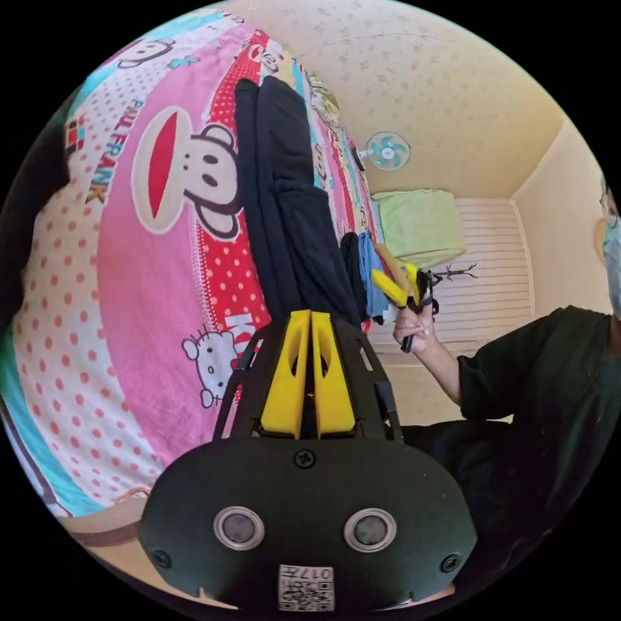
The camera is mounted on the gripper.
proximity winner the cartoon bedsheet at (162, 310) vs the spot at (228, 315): the cartoon bedsheet at (162, 310)
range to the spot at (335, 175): 590 mm
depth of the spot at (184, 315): 143 mm
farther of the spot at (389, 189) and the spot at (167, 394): the spot at (389, 189)
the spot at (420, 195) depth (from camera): 1715 mm
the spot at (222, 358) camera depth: 174 mm
